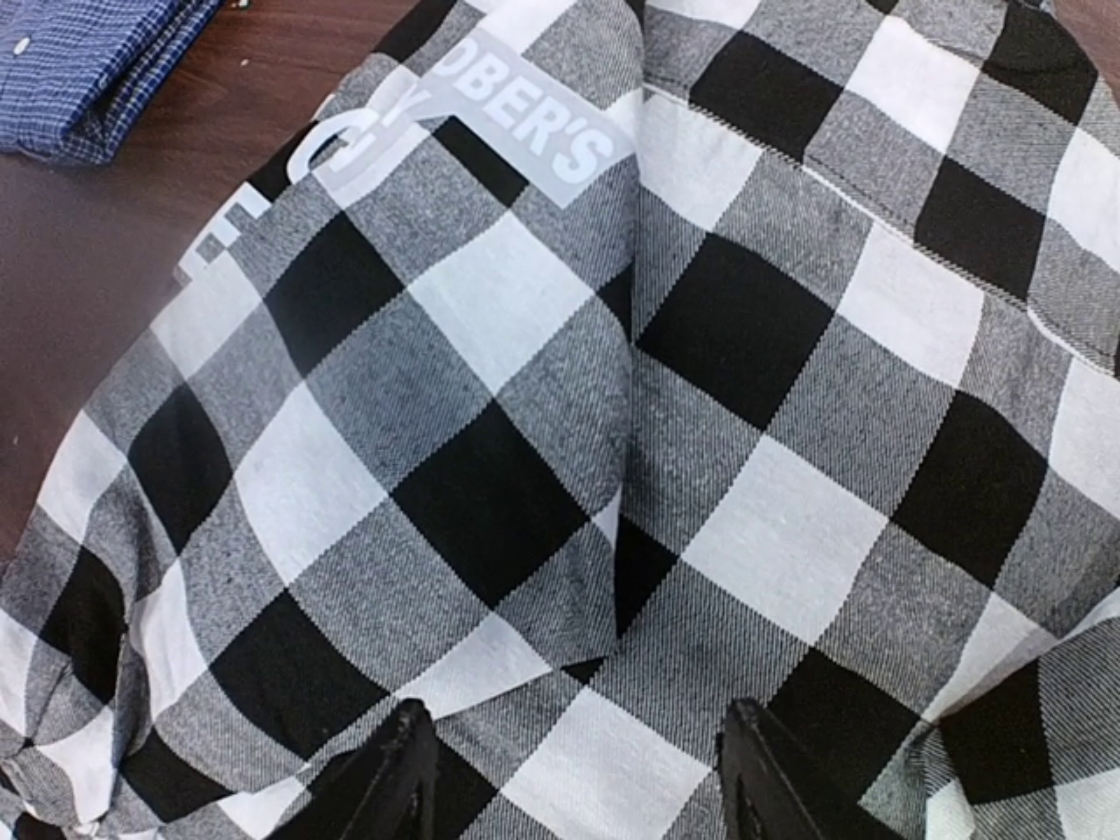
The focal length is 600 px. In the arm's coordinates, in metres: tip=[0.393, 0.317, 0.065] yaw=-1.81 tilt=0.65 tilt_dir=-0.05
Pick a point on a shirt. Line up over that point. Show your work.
Shirt: at (114, 69)
Going straight down, the gripper lands at: (605, 680)
Offset right in the image ≈ -0.213 m
Offset up in the image ≈ 0.237 m
Image right, in the arm's axes = (cos(yaw), sin(yaw)) = (cos(-1.81), sin(-1.81)) = (-0.237, -0.972)
Image up, in the arm's axes = (-sin(yaw), cos(yaw)) = (0.972, -0.237)
Move = offset right × image right + offset up × image up = -0.213 × (-0.237, -0.972) + 0.237 × (0.972, -0.237) = (0.281, 0.151) m
Target = tip + move = (0.393, 0.317) + (0.281, 0.151) = (0.674, 0.468) m
Distance to move = √(0.281² + 0.151²) = 0.319 m
Lined up to begin with (within 0.02 m)? 0.319 ≥ 0.02, so no
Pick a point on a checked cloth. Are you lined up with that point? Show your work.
Checked cloth: at (748, 415)
Going straight down, the gripper lands at: (605, 680)
Offset right in the image ≈ 0.038 m
Offset up in the image ≈ 0.065 m
Image right, in the arm's axes = (cos(yaw), sin(yaw)) = (cos(-1.81), sin(-1.81)) = (-0.237, -0.972)
Image up, in the arm's axes = (-sin(yaw), cos(yaw)) = (0.972, -0.237)
Move = offset right × image right + offset up × image up = 0.038 × (-0.237, -0.972) + 0.065 × (0.972, -0.237) = (0.054, -0.052) m
Target = tip + move = (0.393, 0.317) + (0.054, -0.052) = (0.447, 0.265) m
Distance to move = √(0.054² + (-0.052)²) = 0.075 m
Lined up (within 0.02 m)? 0.075 ≥ 0.02, so no
